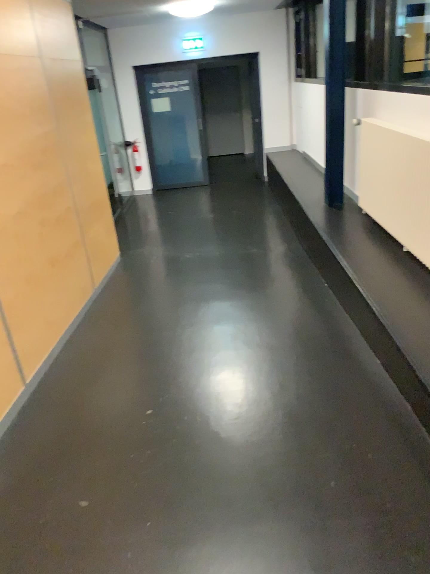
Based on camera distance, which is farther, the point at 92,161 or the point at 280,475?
the point at 92,161

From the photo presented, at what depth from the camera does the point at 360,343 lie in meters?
2.94

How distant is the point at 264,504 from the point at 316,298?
2.12 meters

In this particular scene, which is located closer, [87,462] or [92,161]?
[87,462]

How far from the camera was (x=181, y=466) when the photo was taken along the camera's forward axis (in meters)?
2.06

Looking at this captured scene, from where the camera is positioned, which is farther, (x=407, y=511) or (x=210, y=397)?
(x=210, y=397)

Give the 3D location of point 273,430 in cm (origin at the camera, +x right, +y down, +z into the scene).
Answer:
(28, 70, 223)

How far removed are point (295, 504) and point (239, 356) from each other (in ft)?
4.04

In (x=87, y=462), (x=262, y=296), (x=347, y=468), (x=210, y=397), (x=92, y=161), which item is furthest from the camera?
(x=92, y=161)

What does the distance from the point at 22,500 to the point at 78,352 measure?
1.35 metres

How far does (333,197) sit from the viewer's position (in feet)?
15.1

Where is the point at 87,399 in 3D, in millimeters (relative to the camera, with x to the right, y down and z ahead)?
(-709, 662, 2654)

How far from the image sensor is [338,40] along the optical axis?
4242mm

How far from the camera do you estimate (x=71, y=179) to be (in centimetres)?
399

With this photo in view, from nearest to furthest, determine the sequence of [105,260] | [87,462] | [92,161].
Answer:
[87,462]
[92,161]
[105,260]

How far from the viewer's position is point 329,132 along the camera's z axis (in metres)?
4.38

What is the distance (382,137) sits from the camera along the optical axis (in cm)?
340

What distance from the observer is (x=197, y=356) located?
302 cm

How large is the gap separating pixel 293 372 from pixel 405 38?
324 centimetres

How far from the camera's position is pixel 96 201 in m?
4.64

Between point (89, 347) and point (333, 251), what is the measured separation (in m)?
1.96

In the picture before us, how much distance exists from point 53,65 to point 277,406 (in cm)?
313

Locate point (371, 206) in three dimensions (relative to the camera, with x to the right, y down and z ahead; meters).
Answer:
(1.28, -0.60, 3.84)
